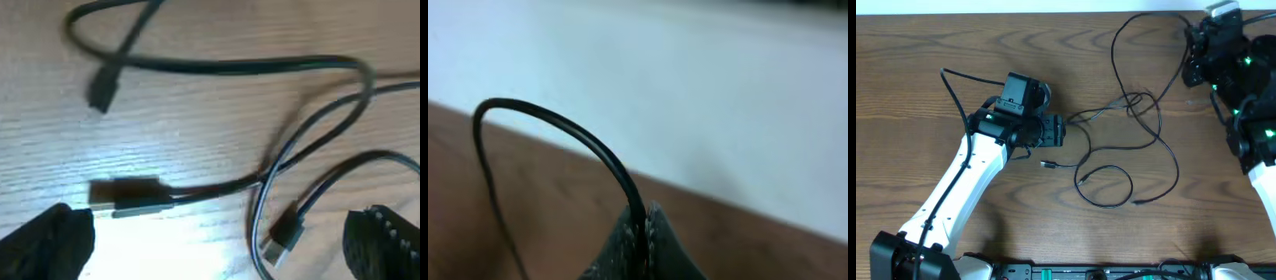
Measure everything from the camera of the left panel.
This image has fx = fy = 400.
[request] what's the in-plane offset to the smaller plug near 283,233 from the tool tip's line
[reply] 4.0 cm right and 12.6 cm down should do it.
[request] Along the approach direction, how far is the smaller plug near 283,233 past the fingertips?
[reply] 11.9 cm ahead.
